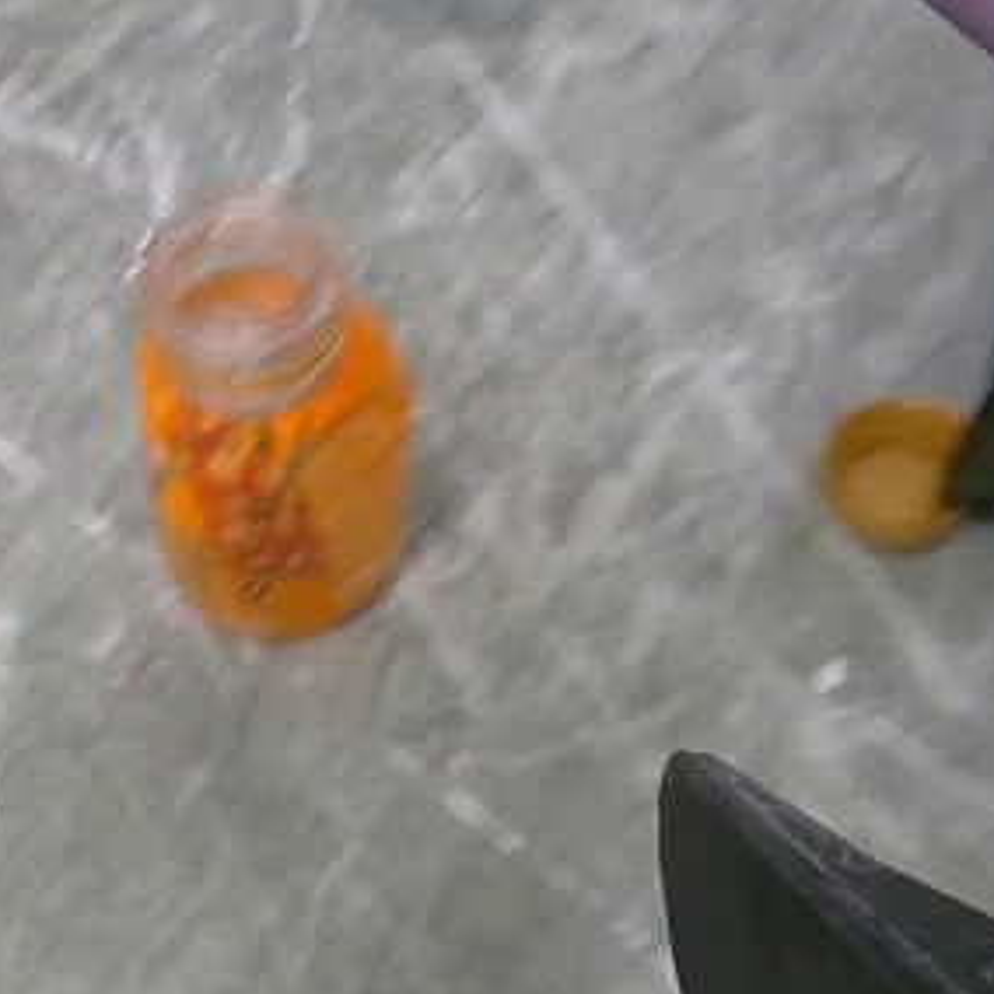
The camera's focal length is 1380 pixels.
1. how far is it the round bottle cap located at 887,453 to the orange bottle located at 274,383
18 cm.
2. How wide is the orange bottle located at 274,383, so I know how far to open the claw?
6 cm.
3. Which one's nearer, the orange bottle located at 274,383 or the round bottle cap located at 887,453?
The orange bottle.
